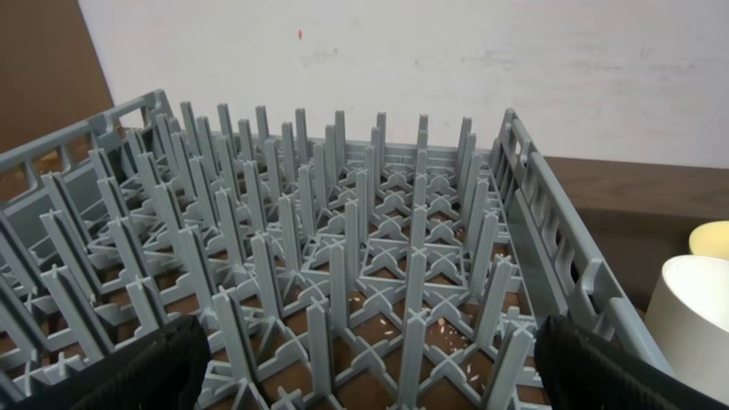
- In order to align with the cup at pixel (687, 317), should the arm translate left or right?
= right
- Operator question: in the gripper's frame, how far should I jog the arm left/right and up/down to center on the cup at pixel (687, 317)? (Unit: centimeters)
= right: 18.1, down: 7.5
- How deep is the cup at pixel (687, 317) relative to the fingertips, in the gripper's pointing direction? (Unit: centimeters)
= 8.8
